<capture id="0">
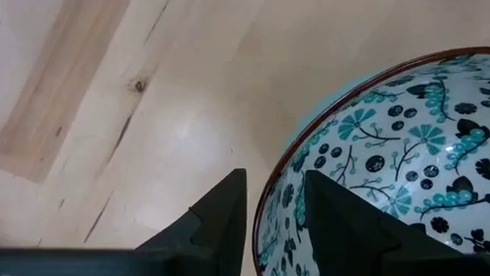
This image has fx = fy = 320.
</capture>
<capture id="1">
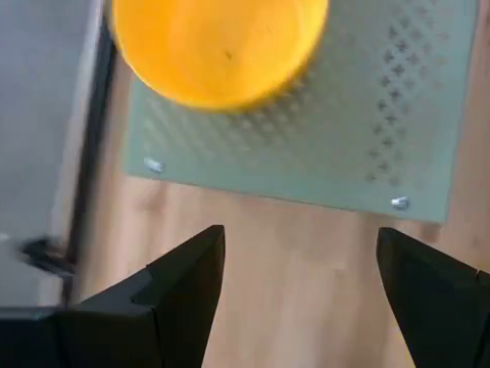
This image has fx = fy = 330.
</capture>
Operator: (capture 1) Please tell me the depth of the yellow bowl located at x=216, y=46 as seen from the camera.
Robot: 214 mm from the camera.
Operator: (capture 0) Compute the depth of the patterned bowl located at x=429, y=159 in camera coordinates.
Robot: I'd estimate 143 mm.
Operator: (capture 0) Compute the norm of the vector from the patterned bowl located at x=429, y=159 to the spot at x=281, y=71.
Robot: Approximately 78 mm.
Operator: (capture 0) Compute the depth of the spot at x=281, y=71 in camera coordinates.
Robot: I'd say 135 mm.
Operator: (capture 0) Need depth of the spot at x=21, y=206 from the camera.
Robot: That's 154 mm.
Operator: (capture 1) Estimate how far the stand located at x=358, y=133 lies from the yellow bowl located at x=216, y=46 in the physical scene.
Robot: About 110 mm.
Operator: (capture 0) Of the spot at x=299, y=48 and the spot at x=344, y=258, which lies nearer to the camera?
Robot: The spot at x=344, y=258.
